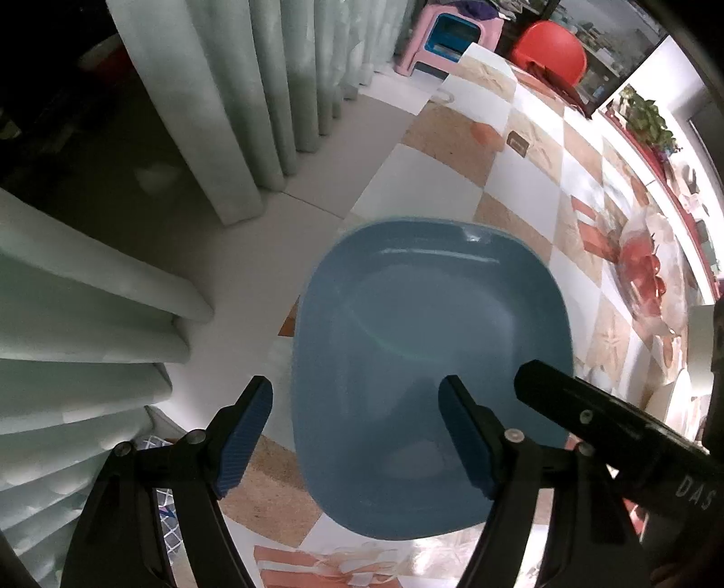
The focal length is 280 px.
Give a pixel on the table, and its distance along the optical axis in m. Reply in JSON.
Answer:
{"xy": [520, 180], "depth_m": 0.159}

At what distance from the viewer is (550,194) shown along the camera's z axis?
16.2cm

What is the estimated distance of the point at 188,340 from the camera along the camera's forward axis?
627 mm

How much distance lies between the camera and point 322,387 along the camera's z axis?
11.8cm

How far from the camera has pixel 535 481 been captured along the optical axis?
49 millimetres

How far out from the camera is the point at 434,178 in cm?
15.0

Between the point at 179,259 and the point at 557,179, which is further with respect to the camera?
the point at 179,259

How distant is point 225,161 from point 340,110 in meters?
0.531

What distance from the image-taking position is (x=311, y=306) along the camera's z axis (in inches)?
4.37

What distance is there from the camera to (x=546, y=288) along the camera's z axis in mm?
126

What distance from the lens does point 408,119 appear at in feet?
2.701

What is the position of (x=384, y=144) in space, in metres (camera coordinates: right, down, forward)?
(0.089, -0.530, 0.789)

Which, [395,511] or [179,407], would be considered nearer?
[395,511]

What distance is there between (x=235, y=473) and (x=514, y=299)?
153 millimetres

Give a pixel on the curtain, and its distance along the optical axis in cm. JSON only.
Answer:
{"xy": [254, 91], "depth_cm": 35.3}

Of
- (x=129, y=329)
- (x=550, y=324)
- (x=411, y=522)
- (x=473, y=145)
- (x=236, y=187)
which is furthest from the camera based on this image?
(x=236, y=187)

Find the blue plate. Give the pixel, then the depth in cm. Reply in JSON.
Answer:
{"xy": [430, 343], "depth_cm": 13.4}

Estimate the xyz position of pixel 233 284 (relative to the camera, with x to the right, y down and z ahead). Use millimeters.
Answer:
(-317, -61, 662)

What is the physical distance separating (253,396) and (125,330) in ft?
1.572

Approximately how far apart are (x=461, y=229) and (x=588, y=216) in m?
0.161
